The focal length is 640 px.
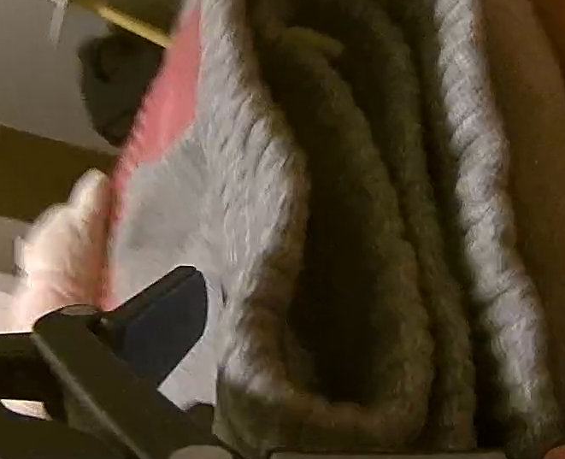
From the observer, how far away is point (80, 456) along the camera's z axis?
6.3 cm

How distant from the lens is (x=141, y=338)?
0.105 meters

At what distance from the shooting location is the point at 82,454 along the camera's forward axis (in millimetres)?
64

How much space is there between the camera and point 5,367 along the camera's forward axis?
0.282 ft

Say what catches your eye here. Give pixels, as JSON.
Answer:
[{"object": "pants", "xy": [382, 102]}]

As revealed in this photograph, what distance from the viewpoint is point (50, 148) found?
128.10 inches

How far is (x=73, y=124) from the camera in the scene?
118.55 inches

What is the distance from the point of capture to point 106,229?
0.856m
